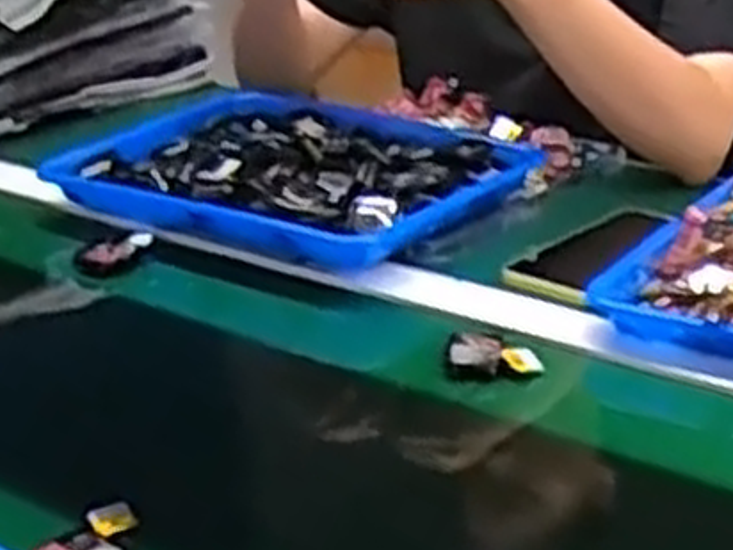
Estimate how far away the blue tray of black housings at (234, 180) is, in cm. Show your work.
Endpoints: (40, 176), (541, 155)
Physical size ≈ 39.4 cm
Size in pixels = √((541 - 40)² + (176 - 155)²) = 501 px
Focal length ≈ 1380 px
Depth = focal length × physical size / size in pixels = 1380 × 39.4 / 501 = 108.5 cm
